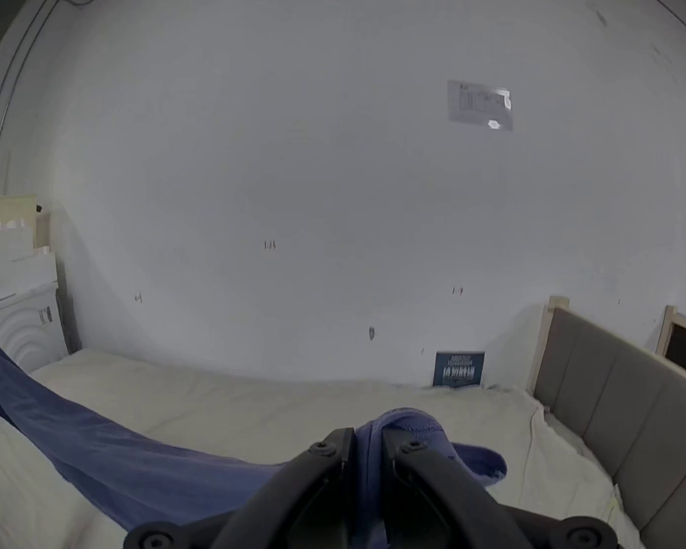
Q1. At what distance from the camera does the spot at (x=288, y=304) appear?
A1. approx. 91.5 cm

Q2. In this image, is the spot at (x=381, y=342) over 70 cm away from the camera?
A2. yes

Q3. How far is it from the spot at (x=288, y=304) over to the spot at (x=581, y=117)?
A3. approx. 128.6 cm

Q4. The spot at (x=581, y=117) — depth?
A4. approx. 68.9 cm

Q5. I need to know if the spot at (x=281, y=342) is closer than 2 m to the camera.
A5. yes

